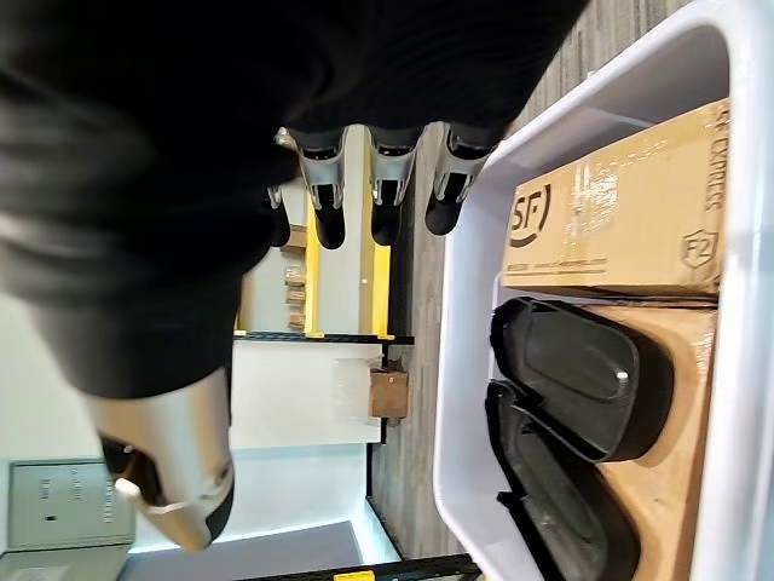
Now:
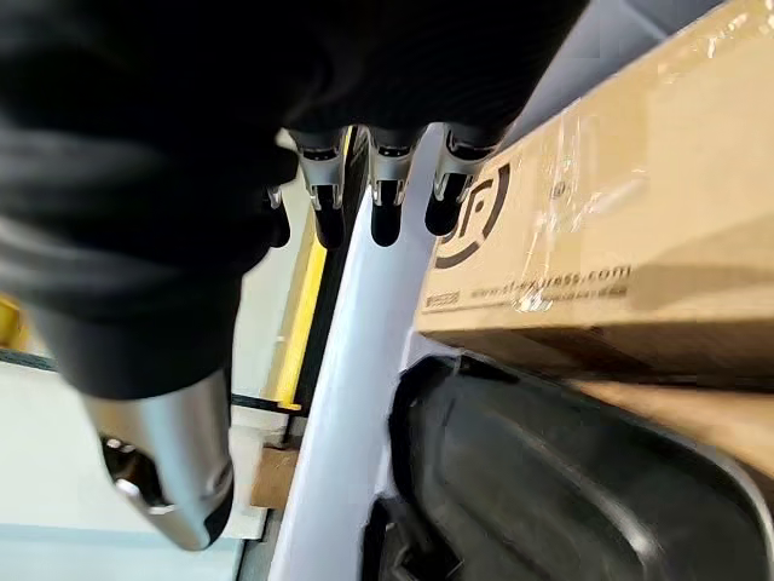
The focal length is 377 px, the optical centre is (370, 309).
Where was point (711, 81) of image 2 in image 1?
[634, 179]
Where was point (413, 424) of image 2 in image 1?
[506, 338]
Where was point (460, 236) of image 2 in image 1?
[524, 227]
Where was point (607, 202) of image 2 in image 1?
[597, 225]
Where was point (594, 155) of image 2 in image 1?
[591, 197]
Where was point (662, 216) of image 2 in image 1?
[617, 238]
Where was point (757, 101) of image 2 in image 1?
[648, 196]
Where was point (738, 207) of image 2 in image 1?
[640, 241]
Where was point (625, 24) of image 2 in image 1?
[604, 121]
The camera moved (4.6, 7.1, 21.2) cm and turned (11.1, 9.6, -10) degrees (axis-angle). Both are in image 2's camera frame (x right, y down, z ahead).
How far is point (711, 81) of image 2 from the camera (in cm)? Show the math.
Match in image 1: (634, 179)
Lens distortion: small
Without the rotation = (634, 179) rotated by (-11.1, -9.6, 10) degrees = (552, 301)
Disparity in y = 301 − 81 = 220 px
Pixels from centre = 301 − 309 = -8 px
Depth = (focal length × move down − pixels from centre × move ahead) ÷ disparity = (377 × 7.1 − (-8) × 21.2) ÷ 220 = (2676.7 − (-169.6)) ÷ 220 = 2846.3 ÷ 220 = 12.9 cm
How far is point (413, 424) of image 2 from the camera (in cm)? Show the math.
Match in image 1: (506, 338)
Lens distortion: small
Without the rotation = (506, 338) rotated by (-11.1, -9.6, 10) degrees = (429, 428)
Disparity in x = 429 − 413 = 16 px
Pixels from centre = 429 − 370 = 59 px
Depth = (focal length × move right − pixels from centre × move ahead) ÷ disparity = (377 × 4.6 − 59 × 21.2) ÷ 16 = (1734.2 − 1250.8) ÷ 16 = 483.4 ÷ 16 = 30.2 cm
